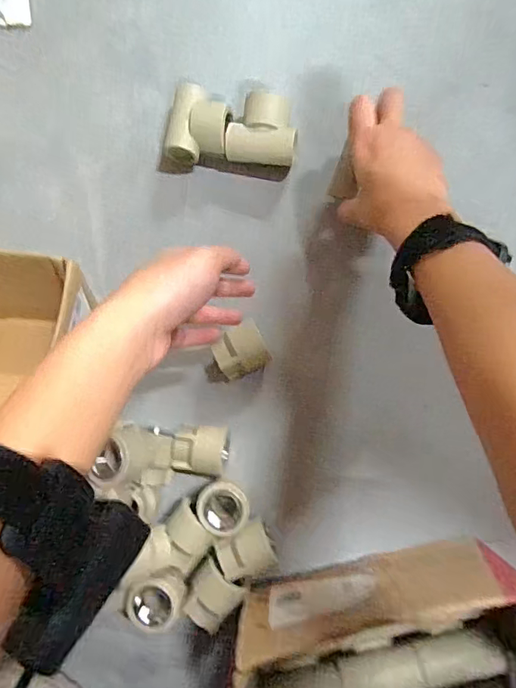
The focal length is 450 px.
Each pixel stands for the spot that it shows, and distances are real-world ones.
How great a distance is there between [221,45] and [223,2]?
41 mm

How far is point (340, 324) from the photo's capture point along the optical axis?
436mm

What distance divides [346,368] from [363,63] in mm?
295

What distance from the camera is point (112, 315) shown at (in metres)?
0.207

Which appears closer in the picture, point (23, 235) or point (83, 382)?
point (83, 382)

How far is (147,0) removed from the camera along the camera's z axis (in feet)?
1.477

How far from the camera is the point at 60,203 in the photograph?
1.498 feet

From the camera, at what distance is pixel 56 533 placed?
187 mm

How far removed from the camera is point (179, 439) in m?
0.398

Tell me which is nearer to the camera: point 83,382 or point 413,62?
point 83,382

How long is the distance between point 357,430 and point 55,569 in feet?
0.992

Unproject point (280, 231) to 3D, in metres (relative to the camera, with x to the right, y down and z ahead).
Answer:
(0.022, -0.109, 0.440)

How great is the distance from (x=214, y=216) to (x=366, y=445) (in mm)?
265

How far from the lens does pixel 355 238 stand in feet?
1.393

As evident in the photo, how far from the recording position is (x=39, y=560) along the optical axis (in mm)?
179

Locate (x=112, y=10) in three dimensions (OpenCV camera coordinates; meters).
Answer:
(-0.145, -0.333, 0.452)

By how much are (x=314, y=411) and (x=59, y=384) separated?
0.292 metres

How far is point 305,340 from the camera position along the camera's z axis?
0.442 metres

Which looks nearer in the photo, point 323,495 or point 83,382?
point 83,382

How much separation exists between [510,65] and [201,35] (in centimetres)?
29.7

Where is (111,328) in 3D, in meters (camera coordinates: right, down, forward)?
(-0.066, -0.007, 0.204)
